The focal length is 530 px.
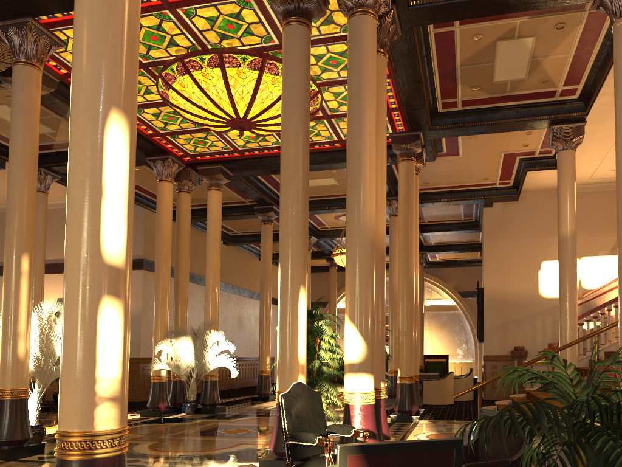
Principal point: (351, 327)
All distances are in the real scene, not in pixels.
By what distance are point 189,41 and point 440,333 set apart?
69.2 ft

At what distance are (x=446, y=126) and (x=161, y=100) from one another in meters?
5.57

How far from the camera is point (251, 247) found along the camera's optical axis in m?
23.2

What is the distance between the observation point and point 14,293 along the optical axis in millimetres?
7068

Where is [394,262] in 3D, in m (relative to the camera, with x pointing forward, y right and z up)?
(15.13, 1.18, 1.87)

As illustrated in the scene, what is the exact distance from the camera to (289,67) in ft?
20.9

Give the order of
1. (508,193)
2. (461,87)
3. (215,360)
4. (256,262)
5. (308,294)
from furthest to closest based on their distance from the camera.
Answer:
(256,262) → (308,294) → (508,193) → (215,360) → (461,87)

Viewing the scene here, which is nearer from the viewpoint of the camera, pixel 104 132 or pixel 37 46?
pixel 104 132

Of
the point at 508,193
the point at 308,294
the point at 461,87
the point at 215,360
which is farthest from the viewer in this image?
the point at 308,294

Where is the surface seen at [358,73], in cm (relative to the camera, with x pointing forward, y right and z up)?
(617, 2, 296)

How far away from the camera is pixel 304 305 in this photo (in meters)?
6.27

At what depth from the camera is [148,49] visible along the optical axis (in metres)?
8.36

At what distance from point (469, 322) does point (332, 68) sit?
771 inches

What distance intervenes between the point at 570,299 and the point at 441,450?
28.7 ft

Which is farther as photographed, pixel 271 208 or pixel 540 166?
pixel 271 208

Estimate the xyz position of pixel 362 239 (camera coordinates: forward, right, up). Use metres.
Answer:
(6.06, 0.10, 1.01)

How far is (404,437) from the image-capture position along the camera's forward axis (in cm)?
858

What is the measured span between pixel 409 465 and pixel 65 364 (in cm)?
190

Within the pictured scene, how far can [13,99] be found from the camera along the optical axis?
7.21m

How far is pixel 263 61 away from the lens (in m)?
8.45

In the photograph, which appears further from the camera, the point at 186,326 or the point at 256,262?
the point at 256,262

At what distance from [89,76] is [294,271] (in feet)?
11.4

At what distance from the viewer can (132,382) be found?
15984 millimetres
